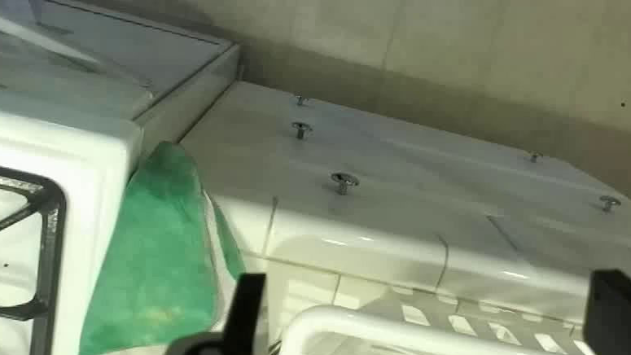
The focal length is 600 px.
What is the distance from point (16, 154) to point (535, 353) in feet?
1.401

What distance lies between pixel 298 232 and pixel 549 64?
3.485 ft

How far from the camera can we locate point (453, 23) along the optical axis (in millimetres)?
1341

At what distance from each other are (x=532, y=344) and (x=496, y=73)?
0.987 metres

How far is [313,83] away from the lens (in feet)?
4.511

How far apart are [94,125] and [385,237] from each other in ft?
0.851

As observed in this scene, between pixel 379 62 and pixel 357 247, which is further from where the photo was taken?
pixel 379 62

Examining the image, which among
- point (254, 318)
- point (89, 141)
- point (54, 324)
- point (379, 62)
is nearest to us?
point (254, 318)

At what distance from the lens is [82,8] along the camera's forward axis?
3.899 ft

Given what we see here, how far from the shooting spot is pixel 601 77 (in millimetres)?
1376

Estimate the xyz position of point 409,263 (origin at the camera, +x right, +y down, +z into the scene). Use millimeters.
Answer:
(81, 75, 513)

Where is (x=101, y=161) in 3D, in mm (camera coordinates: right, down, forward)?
(-174, -12, 488)

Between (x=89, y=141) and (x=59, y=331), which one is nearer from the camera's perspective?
(x=89, y=141)

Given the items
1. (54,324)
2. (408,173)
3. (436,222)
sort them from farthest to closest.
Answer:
(408,173) > (436,222) > (54,324)

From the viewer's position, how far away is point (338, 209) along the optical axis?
557 mm

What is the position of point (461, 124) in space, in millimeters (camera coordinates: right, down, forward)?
(338, -120, 1395)

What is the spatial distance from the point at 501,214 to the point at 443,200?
7.5 cm

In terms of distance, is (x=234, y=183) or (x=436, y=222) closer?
(x=234, y=183)

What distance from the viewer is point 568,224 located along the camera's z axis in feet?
2.442

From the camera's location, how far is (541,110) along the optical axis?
139.1 cm

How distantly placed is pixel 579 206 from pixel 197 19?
89.0 centimetres

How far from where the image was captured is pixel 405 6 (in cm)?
133.1

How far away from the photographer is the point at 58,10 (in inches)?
42.51
